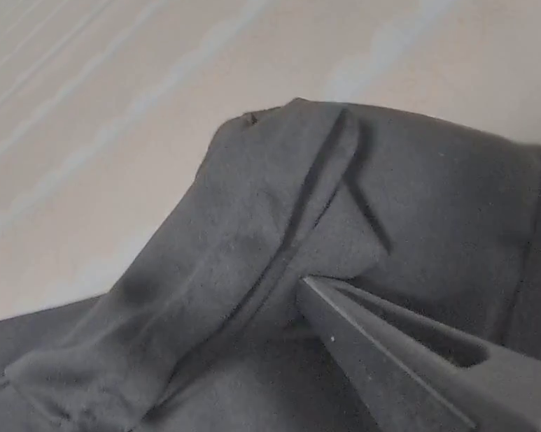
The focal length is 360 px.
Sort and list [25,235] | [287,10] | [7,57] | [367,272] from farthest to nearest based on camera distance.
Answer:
[7,57] → [25,235] → [287,10] → [367,272]

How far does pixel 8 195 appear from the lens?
0.210 m

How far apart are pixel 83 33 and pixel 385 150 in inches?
10.09

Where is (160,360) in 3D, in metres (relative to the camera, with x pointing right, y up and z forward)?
(-0.032, -0.048, 0.116)

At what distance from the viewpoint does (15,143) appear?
229 millimetres

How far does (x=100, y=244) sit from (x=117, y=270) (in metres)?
0.019

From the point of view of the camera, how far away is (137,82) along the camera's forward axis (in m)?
0.192

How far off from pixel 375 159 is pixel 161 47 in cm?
14.8

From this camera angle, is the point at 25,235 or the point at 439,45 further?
the point at 25,235

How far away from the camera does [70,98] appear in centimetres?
21.8

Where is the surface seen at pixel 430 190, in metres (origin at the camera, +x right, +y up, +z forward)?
(0.044, 0.005, 0.104)

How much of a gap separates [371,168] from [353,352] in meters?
0.053

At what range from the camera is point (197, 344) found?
0.381 ft

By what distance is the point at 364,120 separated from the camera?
124 millimetres

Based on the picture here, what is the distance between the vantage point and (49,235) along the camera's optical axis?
180mm

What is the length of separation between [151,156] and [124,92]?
0.057 metres

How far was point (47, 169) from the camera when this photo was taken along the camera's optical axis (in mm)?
201

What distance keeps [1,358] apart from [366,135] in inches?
7.66

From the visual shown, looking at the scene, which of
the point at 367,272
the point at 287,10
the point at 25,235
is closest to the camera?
the point at 367,272

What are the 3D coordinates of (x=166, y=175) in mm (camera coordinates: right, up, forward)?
(-46, 18, 163)

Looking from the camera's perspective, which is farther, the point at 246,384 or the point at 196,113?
the point at 196,113

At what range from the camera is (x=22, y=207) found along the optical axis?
0.653ft

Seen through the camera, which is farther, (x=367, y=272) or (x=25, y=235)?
(x=25, y=235)
